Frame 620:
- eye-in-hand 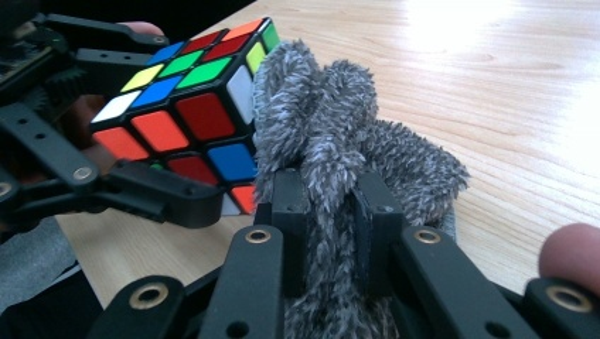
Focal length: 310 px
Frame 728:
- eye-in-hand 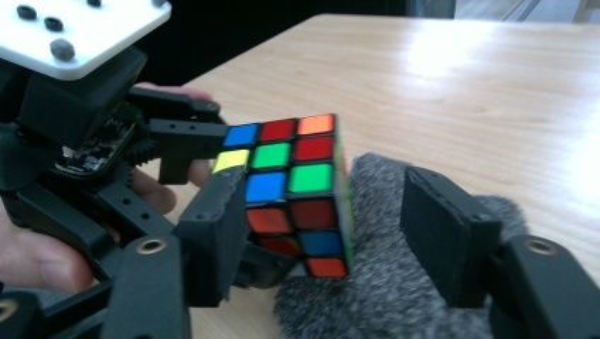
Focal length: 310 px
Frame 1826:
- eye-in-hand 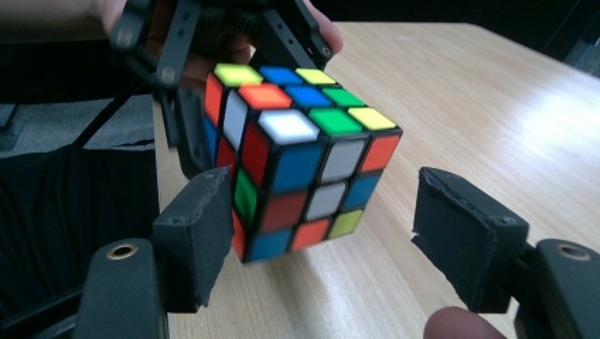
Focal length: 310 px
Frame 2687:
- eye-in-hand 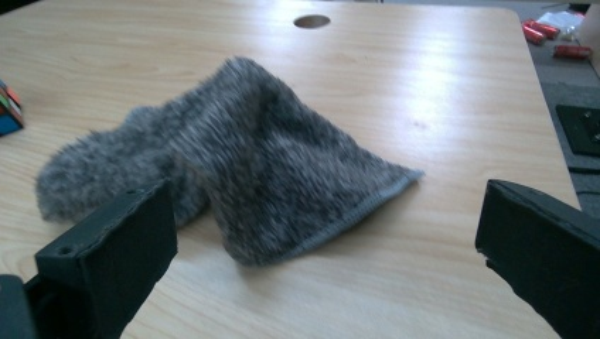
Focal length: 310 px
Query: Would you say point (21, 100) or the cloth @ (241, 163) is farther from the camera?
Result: point (21, 100)
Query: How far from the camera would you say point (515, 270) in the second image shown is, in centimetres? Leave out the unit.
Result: 5.9
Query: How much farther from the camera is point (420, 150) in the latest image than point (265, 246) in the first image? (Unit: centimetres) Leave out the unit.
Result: 16.0
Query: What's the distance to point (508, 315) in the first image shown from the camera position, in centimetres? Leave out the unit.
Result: 4.8
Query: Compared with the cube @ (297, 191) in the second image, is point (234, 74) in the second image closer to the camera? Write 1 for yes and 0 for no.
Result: 0
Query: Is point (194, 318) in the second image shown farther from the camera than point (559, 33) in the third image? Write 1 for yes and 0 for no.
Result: 0
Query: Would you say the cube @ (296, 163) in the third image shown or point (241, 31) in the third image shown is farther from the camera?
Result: point (241, 31) in the third image shown
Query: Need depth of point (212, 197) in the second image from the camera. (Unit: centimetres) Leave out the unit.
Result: 7.7
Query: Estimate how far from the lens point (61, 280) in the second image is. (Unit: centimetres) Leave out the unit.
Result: 11.2
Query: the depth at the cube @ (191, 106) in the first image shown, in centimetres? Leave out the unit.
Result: 8.9
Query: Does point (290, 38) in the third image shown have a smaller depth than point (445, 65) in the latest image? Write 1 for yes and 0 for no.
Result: 1
